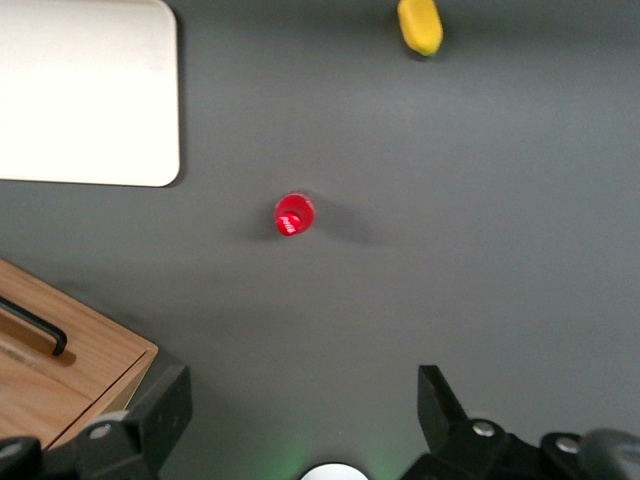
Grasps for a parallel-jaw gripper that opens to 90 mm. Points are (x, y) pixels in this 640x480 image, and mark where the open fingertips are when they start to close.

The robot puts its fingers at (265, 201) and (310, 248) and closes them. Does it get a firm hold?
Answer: Yes

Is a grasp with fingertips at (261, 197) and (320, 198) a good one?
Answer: No

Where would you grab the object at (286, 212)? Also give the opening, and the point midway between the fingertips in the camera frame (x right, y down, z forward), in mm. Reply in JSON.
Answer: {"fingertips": [[270, 217], [313, 217]], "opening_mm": 52, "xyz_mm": [-40, -28, 470]}

